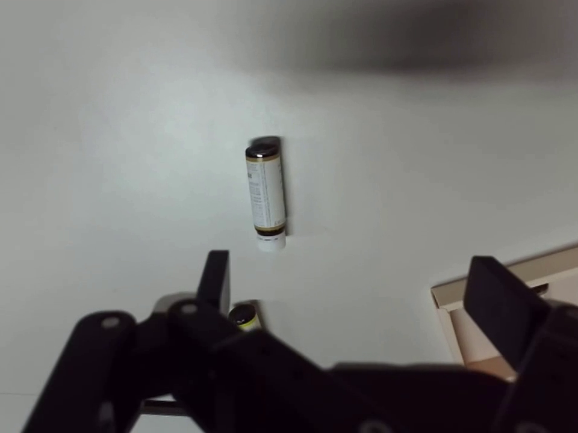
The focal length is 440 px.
<question>How far does pixel (14,340) lie from the point of view of this shot?
(1) 40.8 centimetres
(2) 24.9 centimetres</question>
<answer>(1) 40.8 centimetres</answer>
<question>How far back from the lens is pixel (324,39)?
(1) 115.0 centimetres
(2) 57.9 centimetres
(3) 228.3 centimetres
(4) 29.1 centimetres</question>
<answer>(4) 29.1 centimetres</answer>
<question>Compute the depth of pixel (278,122) in camera coordinates.
(1) 48.6 centimetres
(2) 31.5 centimetres</question>
<answer>(2) 31.5 centimetres</answer>
<question>depth from camera for pixel (209,245)
(1) 35.9 centimetres
(2) 68.9 centimetres</question>
<answer>(1) 35.9 centimetres</answer>
<question>Not the pixel distance, the real one: how far is pixel (324,39) from pixel (517,285)?
(1) 6.8 centimetres
(2) 37.4 centimetres
(3) 21.2 centimetres
(4) 12.0 centimetres</question>
<answer>(3) 21.2 centimetres</answer>
<question>Which has the lower depth value, pixel (5,394) or pixel (517,285)?
(1) pixel (5,394)
(2) pixel (517,285)</question>
<answer>(2) pixel (517,285)</answer>
<question>How far does pixel (22,85) lie from the point of view of this shot?
(1) 30.9 centimetres
(2) 65.2 centimetres
(3) 137.6 centimetres
(4) 14.6 centimetres</question>
<answer>(1) 30.9 centimetres</answer>
